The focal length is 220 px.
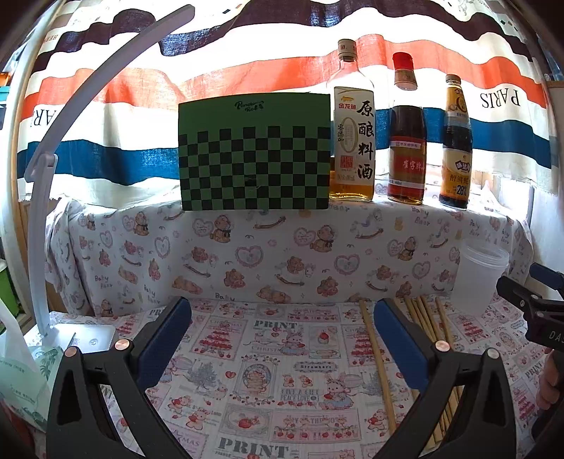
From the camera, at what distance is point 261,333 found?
9.57 inches

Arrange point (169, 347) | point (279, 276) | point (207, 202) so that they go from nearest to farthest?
point (169, 347) < point (207, 202) < point (279, 276)

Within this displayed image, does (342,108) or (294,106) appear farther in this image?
(342,108)

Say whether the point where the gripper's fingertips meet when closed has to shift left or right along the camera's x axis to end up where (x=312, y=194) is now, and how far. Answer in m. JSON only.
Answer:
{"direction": "right", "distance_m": 0.035}

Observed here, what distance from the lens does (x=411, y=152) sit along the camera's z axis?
0.842 feet

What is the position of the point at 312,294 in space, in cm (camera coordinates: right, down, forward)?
(4.6, 8.4, 30.0)

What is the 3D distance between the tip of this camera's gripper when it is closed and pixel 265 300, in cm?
18.5

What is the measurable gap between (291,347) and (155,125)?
0.35m

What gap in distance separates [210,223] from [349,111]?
9.28 inches

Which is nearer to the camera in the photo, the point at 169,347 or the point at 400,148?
the point at 169,347

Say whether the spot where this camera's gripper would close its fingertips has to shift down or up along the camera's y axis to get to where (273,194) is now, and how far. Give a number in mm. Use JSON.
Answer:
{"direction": "up", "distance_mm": 80}

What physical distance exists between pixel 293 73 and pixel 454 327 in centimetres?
46.9

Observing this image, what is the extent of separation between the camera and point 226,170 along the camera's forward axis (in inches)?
8.84

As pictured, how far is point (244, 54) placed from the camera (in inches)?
9.13

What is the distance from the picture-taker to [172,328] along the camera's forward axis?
0.08 meters

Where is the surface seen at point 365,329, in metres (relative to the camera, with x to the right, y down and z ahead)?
(0.107, 0.119, 0.242)

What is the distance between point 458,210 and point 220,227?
1.196 feet

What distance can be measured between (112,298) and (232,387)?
0.31 meters

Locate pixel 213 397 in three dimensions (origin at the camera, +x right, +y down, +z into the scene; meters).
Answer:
(-0.061, 0.147, 0.151)

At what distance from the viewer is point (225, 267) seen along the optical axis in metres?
0.29

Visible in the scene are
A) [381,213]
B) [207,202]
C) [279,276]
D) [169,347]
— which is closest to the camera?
[169,347]

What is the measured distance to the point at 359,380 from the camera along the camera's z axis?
168 millimetres

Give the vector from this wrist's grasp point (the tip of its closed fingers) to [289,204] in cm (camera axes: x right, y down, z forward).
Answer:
(1.0, -6.9, 10.7)

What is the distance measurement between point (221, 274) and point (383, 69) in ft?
1.32

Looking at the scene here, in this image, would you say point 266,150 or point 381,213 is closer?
point 266,150

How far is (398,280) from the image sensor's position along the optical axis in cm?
29.1

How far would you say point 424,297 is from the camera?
0.959 ft
